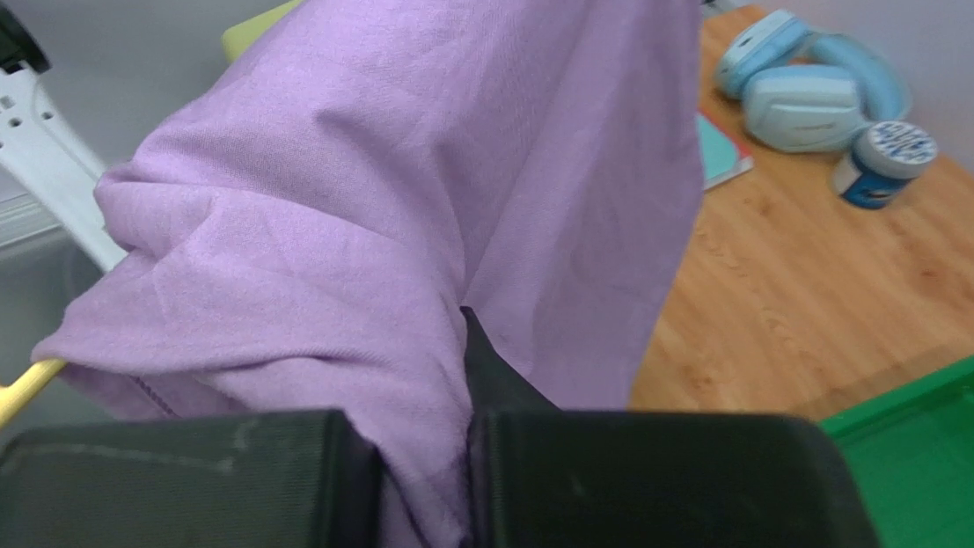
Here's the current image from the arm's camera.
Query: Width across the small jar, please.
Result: 65 millimetres
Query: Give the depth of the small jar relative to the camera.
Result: 552 millimetres
